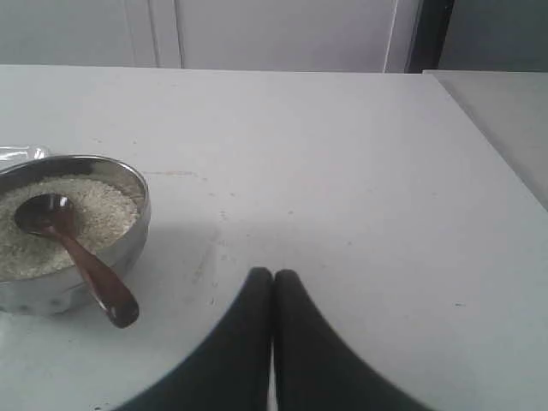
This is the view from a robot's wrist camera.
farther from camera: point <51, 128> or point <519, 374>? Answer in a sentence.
Point <51, 128> is deeper.
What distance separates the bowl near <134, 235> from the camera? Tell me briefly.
Roughly 28.1 cm.
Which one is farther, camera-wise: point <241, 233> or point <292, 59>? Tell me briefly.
Point <292, 59>, I'd say.
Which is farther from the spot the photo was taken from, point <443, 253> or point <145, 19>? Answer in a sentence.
Point <145, 19> is further.
